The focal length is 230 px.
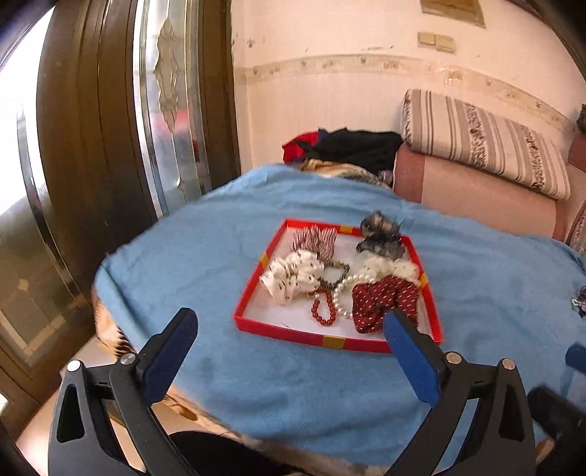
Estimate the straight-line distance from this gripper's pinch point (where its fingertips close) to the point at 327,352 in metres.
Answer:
0.15

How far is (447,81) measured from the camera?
59.0 centimetres

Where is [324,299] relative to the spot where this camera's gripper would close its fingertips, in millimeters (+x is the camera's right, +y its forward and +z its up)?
(47, 183, -42)

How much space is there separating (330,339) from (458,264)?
34.0cm

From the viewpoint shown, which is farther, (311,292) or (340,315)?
(311,292)

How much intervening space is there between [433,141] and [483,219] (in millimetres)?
316

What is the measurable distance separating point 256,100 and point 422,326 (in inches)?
50.97

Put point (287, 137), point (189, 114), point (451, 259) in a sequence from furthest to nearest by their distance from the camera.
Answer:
point (287, 137) > point (189, 114) > point (451, 259)

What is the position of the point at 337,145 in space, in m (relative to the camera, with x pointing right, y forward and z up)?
(0.185, 0.837, 0.404)

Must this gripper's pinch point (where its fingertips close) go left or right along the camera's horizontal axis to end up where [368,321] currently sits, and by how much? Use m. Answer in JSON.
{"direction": "right", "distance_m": 0.091}

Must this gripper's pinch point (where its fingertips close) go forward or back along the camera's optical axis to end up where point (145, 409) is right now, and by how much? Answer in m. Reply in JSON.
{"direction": "back", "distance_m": 0.090}

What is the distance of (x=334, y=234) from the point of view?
406 mm

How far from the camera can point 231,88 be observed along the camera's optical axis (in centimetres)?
97.0

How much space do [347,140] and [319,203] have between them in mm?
406

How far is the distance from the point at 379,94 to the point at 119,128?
107.8cm

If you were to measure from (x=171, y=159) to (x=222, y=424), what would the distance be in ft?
3.30

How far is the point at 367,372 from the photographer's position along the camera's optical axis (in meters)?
0.22

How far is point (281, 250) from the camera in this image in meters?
0.42

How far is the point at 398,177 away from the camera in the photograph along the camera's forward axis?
0.71m

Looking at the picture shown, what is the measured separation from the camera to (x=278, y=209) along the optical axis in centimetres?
58.5

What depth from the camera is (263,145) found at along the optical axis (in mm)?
1210

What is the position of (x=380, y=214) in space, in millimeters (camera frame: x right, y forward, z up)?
(164, 393, 59)

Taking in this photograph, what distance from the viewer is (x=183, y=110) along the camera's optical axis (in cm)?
80.7

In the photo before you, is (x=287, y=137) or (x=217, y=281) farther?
(x=287, y=137)

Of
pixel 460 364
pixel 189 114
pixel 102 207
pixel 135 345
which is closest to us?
pixel 460 364

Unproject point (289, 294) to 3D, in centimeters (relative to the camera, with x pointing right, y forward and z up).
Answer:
(-0.3, 30.5, -6.7)

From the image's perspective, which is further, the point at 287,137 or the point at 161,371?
the point at 287,137
